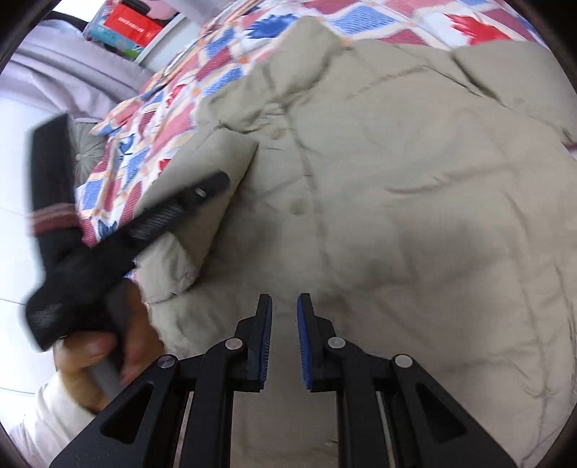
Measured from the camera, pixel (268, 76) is 21.6 cm away.
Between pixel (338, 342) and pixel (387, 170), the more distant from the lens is pixel (387, 170).
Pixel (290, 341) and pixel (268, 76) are 29.0 cm apart.
